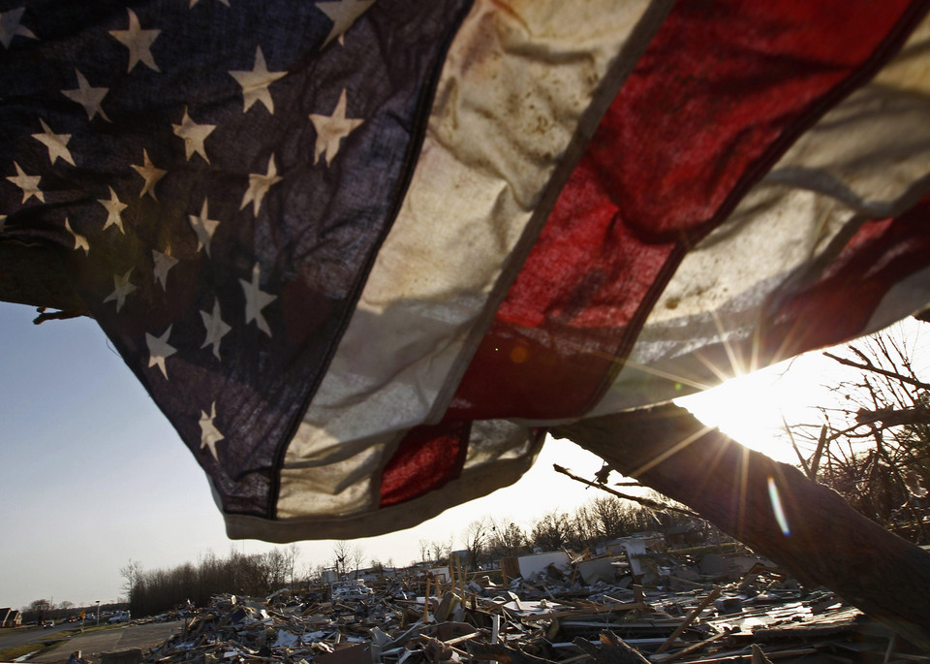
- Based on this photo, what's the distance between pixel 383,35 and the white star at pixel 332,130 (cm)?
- Approximately 7 centimeters.
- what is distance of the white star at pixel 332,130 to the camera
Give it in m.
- Maybe 0.39 meters.
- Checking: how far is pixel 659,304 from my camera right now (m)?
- It's 0.41 meters away.
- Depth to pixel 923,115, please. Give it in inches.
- Looks like 14 inches.
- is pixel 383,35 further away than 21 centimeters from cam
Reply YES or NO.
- YES
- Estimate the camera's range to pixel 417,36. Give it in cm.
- 36 centimeters, roughly.
